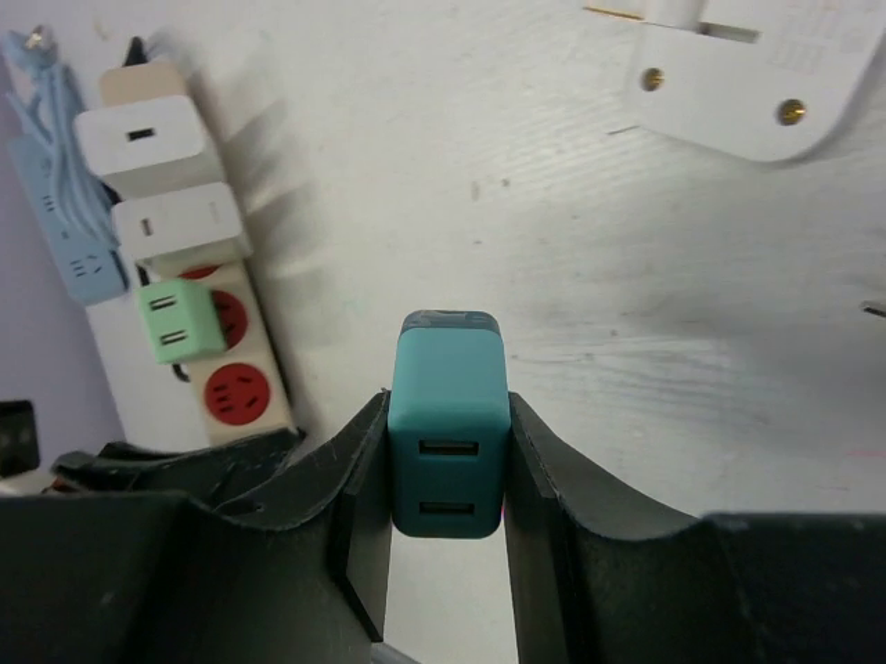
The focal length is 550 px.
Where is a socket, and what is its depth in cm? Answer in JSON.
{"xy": [87, 266], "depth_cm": 50.4}
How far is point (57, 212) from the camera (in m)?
0.459
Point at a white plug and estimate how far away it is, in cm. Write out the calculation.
Pixel: (148, 148)
Endpoints: (86, 160), (208, 134)
Size in the image = √((208 − 86)² + (160 − 134)²) = 125 px
Actual size ≈ 5.7 cm
Distance = focal length × actual size ÷ size in the image = 550 × 5.7 ÷ 125 = 25.1 cm
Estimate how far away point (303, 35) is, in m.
0.257
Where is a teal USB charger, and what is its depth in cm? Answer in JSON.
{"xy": [450, 404], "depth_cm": 11.4}
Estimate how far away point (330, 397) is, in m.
0.325
